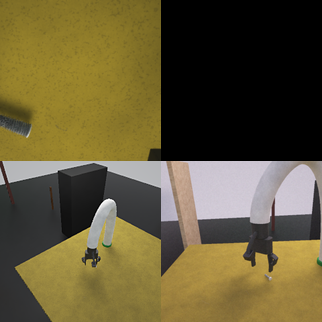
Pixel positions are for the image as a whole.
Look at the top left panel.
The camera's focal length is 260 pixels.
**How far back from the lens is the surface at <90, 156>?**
16 cm from the camera.

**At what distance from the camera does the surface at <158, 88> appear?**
It's roughly 14 cm from the lens.

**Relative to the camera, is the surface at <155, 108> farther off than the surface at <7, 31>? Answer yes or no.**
Yes.

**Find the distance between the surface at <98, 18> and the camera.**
Approximately 12 cm.

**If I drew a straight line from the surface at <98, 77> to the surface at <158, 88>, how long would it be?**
3 cm or so.

